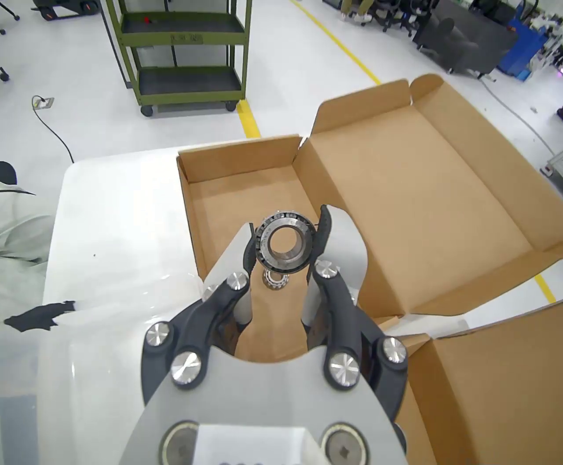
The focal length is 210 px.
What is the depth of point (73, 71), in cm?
136.3
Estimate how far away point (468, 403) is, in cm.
18.9
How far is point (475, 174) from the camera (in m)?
0.29
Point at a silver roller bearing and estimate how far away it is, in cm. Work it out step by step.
Position in the image: (288, 262)
Opposite edges: (285, 211), (285, 274)
Size in the image = 274 − 211 = 63 px
True size ≈ 3.7 cm
Depth = focal length × true size / size in the image = 210 × 3.7 / 63 = 12.3 cm
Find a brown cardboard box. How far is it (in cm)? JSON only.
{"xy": [456, 220], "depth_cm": 27.3}
